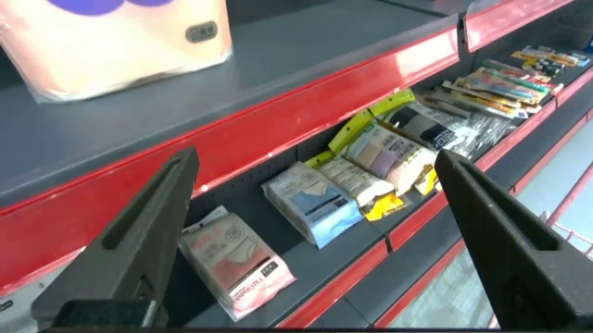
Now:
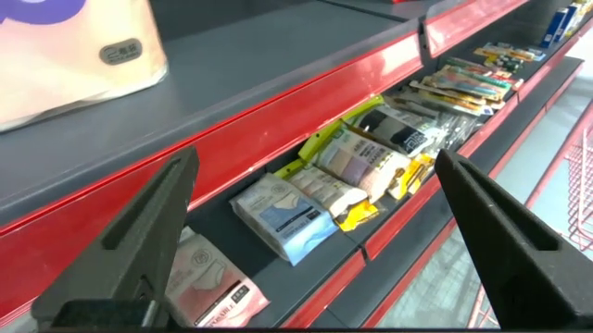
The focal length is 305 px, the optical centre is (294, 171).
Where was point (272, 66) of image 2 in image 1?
[324, 50]
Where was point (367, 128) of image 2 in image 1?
[397, 124]
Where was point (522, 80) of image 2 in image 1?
[562, 84]
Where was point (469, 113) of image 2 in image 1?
[502, 115]
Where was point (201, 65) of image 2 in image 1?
[261, 48]
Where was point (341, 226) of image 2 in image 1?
[367, 215]
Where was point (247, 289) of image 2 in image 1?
[276, 265]
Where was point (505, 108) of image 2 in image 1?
[541, 113]
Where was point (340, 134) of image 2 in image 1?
[370, 128]
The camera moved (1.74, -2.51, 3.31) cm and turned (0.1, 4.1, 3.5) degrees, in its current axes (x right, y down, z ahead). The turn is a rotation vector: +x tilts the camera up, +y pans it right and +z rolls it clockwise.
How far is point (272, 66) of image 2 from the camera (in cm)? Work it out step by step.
In image 1: (324, 50)
Lens distortion: small
Without the rotation = (324, 50) rotated by (-0.1, -4.1, -3.5) degrees = (295, 50)
Shift in x = 295 − 272 = 23 px
Pixels from centre = 295 − 294 = 1 px
Depth = (focal length × move right − pixels from centre × move ahead) / shift = (305 × 1.74 − 1 × 3.31) / 23 = (530.7 − 3.31) / 23 = 527.39 / 23 = 22.9 cm
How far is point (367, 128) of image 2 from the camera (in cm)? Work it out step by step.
In image 1: (397, 124)
Lens distortion: small
Without the rotation = (397, 124) rotated by (-0.1, -4.1, -3.5) degrees = (370, 120)
Shift in y = 120 − 128 = -8 px, too small to triangulate
Depth by eye ≈ 73.9 cm
